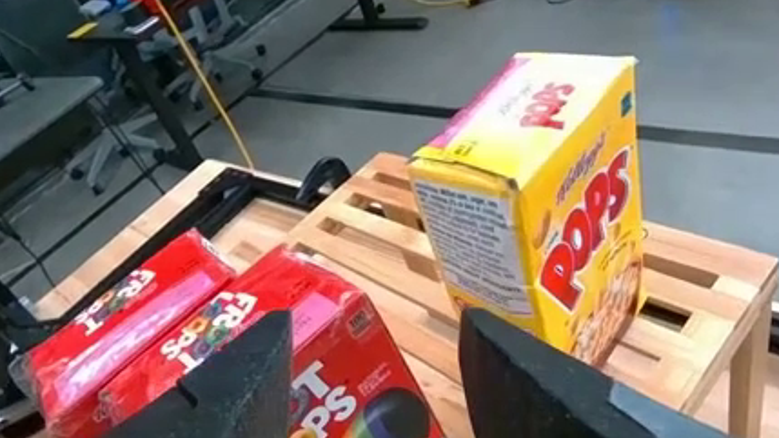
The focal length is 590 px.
Moving the red box at (75, 360) horizontally to reach the yellow box at (527, 169): right or left?
Answer: Right
If the gripper has to get away from the red box at (75, 360), which way should it move vertically in the image, down or up?
Answer: Up
